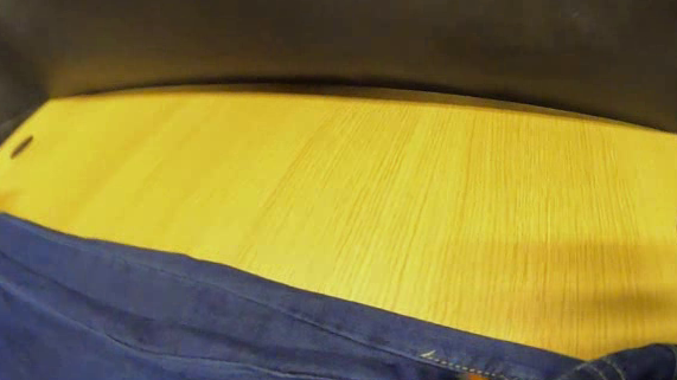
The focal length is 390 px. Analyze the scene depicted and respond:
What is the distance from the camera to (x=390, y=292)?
7.50 inches

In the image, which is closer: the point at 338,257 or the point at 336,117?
the point at 338,257

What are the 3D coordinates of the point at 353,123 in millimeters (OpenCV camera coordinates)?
(11, -61, 305)

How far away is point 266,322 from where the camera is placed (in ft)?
0.604

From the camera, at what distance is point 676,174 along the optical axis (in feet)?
0.711

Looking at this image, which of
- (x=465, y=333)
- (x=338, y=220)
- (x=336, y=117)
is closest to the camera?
(x=465, y=333)

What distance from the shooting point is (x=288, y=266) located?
0.700ft

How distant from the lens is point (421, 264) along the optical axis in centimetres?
20.0

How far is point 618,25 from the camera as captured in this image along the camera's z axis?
20.0cm

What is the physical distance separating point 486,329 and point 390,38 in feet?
0.815

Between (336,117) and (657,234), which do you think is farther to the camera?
(336,117)

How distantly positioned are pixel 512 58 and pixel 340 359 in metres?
0.267

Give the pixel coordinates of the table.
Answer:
[422, 181]

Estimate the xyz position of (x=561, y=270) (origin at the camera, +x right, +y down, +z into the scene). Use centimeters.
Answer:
(12.2, 5.0, 18.0)

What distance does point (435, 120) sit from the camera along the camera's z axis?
296 millimetres

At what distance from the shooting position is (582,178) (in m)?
0.228

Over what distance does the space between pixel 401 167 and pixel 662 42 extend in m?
0.234

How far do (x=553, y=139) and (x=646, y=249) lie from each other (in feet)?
0.413
